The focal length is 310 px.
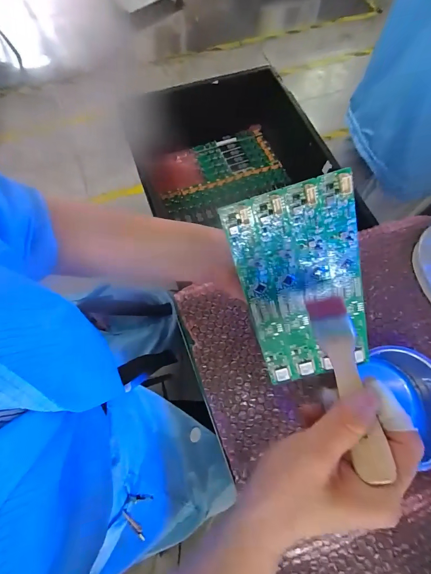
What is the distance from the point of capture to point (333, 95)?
181.5 centimetres

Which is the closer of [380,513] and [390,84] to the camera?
[380,513]

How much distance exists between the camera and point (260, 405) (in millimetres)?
381

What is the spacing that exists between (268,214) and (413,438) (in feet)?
0.57

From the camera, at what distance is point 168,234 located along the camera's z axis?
0.31m

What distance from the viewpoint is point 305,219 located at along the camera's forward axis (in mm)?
245

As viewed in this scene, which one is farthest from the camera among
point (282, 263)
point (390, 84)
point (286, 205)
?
point (390, 84)

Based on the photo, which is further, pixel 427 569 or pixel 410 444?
pixel 427 569

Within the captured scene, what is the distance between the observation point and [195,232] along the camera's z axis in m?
0.31

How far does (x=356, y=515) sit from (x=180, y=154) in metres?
0.90

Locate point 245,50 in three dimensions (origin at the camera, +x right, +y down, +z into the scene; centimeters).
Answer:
(19.4, -151.5, 197.3)

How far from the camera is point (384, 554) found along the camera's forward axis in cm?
33.5

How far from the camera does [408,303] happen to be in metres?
0.44

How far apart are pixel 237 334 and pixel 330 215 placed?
0.22 metres

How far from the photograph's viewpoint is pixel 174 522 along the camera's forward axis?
16.46 inches

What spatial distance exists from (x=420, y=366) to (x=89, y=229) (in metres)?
0.39

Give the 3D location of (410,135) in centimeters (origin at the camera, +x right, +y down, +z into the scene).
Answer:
(50.1, -38.9, 79.4)

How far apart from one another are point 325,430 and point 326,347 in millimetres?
69

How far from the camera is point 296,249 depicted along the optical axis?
0.26 m

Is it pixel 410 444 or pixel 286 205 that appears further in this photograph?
pixel 286 205

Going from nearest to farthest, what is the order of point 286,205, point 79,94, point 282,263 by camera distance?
point 286,205, point 282,263, point 79,94

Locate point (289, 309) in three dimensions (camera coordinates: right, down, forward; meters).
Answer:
(0.069, 0.021, 0.288)

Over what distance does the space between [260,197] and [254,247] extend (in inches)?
1.59
